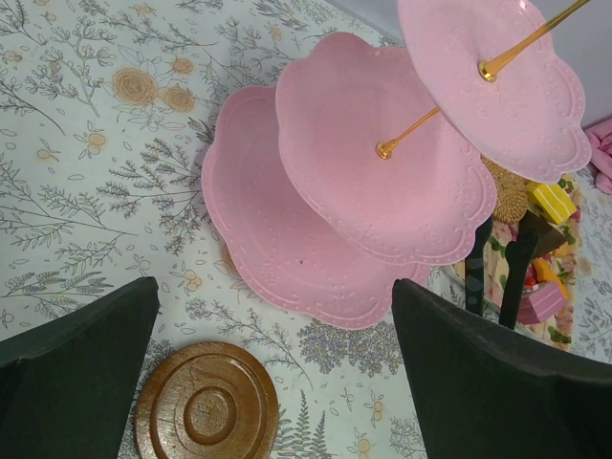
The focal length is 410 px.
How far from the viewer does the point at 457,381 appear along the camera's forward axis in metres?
0.099

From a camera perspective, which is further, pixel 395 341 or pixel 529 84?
pixel 395 341

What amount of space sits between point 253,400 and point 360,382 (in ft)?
0.361

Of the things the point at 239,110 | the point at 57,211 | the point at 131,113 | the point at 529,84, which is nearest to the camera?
the point at 529,84

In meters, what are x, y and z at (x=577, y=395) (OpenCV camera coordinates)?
(0.039, 0.024, 0.060)

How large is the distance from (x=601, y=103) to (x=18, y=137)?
31.27 inches

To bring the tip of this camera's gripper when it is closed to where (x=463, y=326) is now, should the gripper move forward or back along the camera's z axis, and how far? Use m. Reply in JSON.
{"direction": "back", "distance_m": 0.049}

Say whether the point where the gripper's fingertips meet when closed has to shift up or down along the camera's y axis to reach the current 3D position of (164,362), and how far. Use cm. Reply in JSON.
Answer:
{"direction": "down", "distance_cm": 7.8}

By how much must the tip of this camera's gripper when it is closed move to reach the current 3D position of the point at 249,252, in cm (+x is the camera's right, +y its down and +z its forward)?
(-3.9, 0.0, 20.9)

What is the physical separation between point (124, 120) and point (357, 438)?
1.134 ft

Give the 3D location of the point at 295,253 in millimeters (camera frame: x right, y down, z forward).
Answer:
(-10, 23, 386)

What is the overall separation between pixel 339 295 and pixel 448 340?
29.0 cm

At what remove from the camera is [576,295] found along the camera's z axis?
0.592 m

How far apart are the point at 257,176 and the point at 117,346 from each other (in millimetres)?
290

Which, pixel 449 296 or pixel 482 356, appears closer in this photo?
pixel 482 356

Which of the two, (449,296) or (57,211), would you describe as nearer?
(57,211)

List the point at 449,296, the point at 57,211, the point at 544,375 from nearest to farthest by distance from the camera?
the point at 544,375 < the point at 57,211 < the point at 449,296

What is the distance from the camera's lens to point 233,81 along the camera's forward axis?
1.375ft

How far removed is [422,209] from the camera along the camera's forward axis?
0.336 meters

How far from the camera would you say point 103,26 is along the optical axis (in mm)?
366

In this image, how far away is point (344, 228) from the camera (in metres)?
0.283

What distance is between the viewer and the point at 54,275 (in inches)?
11.25

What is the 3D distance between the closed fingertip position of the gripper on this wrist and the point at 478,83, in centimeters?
18.2

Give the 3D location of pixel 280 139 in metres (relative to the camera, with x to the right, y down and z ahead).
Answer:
(-0.018, -0.062, 0.281)

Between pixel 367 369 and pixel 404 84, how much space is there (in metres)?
0.260

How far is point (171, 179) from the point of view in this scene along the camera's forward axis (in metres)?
0.353

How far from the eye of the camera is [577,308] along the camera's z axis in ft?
1.915
